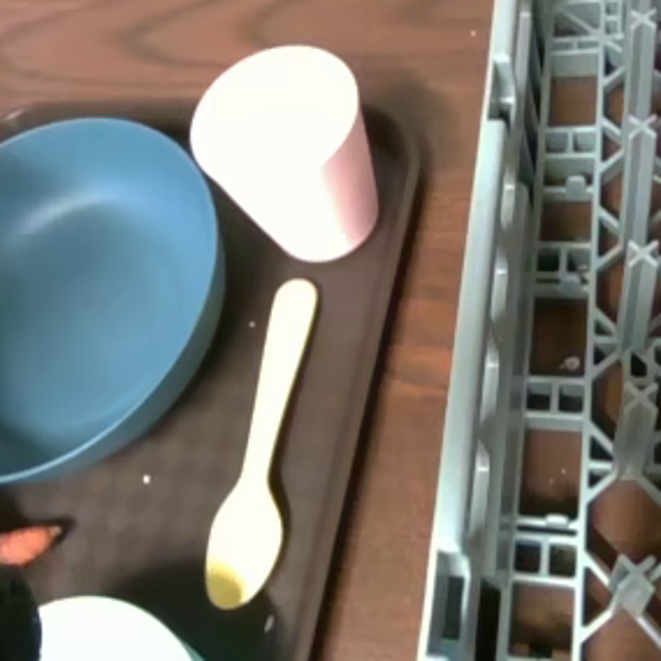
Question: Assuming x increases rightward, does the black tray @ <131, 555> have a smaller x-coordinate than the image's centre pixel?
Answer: yes

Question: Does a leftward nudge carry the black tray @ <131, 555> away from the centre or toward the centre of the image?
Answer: away from the centre

